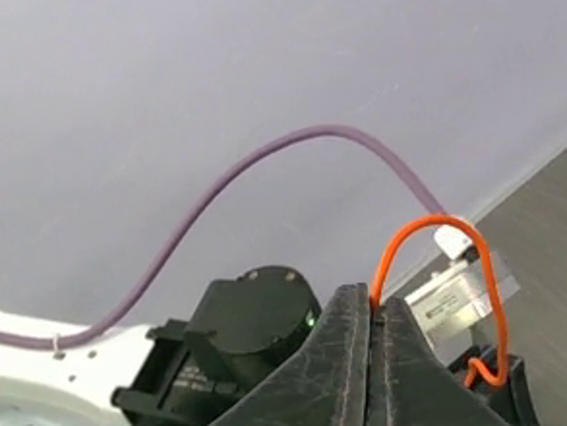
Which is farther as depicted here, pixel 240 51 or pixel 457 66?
pixel 457 66

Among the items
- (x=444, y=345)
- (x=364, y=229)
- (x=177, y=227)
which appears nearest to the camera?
(x=444, y=345)

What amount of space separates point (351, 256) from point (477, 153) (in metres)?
0.197

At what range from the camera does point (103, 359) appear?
47.6 centimetres

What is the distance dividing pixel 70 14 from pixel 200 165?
7.53 inches

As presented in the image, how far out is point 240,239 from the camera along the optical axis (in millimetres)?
856

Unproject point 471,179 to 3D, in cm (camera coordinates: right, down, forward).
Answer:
(23.1, -4.2, 91.4)

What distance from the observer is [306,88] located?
81.0cm

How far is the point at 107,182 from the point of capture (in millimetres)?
788

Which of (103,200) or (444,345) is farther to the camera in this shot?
(103,200)

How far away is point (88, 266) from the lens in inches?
32.08

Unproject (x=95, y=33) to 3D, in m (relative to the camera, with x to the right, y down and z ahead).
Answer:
(-0.171, -0.166, 0.730)

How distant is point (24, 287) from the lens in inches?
31.66

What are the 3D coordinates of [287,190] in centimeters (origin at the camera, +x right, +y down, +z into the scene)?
(0.6, -2.5, 84.9)

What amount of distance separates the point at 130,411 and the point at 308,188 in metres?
0.447

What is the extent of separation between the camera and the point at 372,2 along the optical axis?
795 millimetres

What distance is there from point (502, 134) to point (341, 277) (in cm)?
26.3

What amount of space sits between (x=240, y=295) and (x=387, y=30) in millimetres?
503

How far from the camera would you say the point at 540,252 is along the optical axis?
762 millimetres

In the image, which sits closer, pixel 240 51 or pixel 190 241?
pixel 240 51

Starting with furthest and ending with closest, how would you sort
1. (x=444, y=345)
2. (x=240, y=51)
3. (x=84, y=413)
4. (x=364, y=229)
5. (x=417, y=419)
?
(x=364, y=229) > (x=240, y=51) > (x=84, y=413) > (x=444, y=345) > (x=417, y=419)

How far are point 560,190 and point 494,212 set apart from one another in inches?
3.13

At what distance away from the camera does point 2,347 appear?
50.8 centimetres
